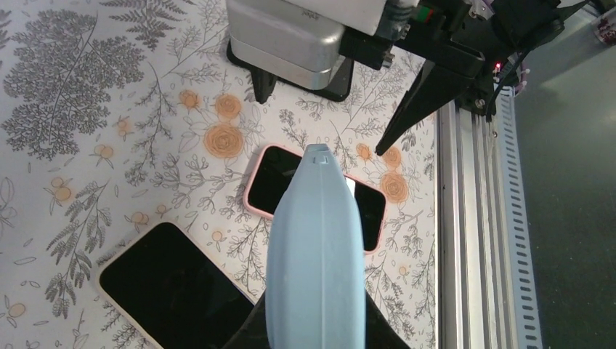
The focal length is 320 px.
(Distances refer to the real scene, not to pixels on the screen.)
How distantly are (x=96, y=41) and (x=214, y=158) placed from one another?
0.534ft

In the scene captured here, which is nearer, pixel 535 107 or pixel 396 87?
pixel 396 87

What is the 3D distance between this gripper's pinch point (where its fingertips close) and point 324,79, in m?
0.072

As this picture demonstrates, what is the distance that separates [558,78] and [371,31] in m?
0.666

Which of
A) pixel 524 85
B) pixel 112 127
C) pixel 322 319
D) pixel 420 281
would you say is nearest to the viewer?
pixel 322 319

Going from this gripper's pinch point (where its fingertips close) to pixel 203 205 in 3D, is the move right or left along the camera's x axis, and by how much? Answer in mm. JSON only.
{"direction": "left", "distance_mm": 102}

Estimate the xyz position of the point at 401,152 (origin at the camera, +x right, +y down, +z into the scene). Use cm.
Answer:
(11.7, -2.7, 39.9)

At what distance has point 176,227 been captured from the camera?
270 millimetres

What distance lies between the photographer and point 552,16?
0.365 metres

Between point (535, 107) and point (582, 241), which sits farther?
point (535, 107)

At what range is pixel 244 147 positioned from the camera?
327 millimetres

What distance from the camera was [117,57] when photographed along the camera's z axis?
30.9cm

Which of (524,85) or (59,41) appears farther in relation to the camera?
(524,85)

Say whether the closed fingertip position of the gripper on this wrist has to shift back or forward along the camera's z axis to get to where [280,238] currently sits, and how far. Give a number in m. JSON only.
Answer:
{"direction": "back", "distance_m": 0.023}

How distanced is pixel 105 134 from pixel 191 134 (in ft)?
0.242

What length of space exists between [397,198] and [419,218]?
0.036 meters

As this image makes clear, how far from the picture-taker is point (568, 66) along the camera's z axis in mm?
604

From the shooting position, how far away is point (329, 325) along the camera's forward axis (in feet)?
0.200

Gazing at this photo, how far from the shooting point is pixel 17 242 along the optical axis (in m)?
0.239

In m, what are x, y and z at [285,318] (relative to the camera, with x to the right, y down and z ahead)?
(-0.005, 0.029, 0.062)

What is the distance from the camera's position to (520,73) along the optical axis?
20.66 inches

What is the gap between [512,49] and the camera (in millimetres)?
429

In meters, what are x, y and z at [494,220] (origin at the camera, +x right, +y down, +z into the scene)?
(0.243, 0.062, 0.409)

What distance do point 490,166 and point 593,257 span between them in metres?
0.208

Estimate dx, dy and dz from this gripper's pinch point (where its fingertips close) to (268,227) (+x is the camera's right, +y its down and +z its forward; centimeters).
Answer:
(-4.2, 1.9, 21.5)

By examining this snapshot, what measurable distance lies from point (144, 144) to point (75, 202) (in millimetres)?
73

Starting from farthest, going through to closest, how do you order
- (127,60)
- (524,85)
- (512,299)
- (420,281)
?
(524,85) > (512,299) > (420,281) > (127,60)
